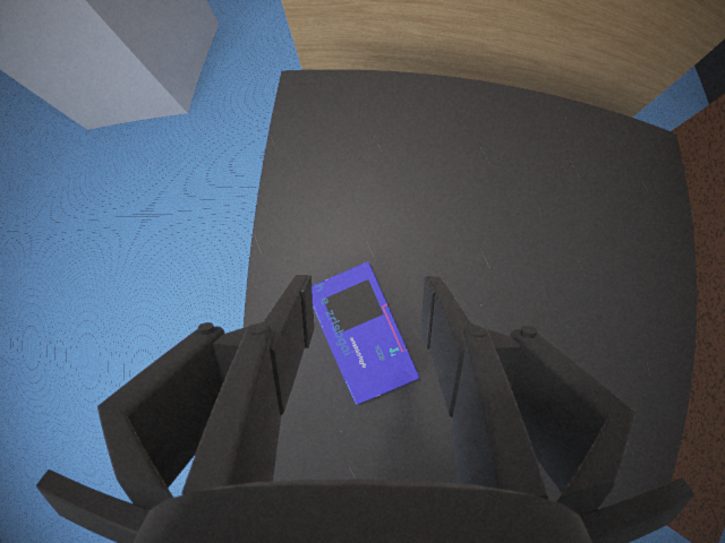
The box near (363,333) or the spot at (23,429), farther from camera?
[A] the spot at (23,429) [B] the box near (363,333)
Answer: A
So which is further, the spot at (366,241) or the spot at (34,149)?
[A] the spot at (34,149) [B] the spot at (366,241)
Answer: A
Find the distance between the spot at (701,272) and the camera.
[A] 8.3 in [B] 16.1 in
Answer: B
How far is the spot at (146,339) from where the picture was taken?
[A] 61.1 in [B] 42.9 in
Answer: B
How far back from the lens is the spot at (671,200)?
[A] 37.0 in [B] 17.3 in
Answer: B
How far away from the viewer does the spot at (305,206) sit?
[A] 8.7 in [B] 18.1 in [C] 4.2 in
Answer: B
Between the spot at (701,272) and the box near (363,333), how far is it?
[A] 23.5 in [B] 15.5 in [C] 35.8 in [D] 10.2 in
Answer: A
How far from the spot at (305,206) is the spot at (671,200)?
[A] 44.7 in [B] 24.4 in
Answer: B
